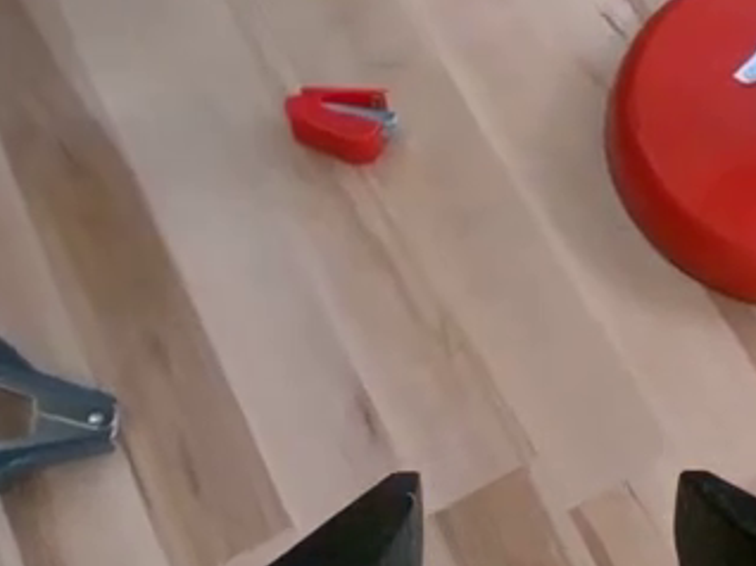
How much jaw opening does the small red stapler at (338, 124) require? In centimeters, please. approximately 2.8 cm
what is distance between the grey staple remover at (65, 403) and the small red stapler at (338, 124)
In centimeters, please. approximately 14.4 cm
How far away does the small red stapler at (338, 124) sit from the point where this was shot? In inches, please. approximately 12.0 in
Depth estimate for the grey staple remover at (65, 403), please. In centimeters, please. approximately 26.6 cm
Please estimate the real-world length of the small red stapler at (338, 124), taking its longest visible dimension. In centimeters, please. approximately 4.2 cm
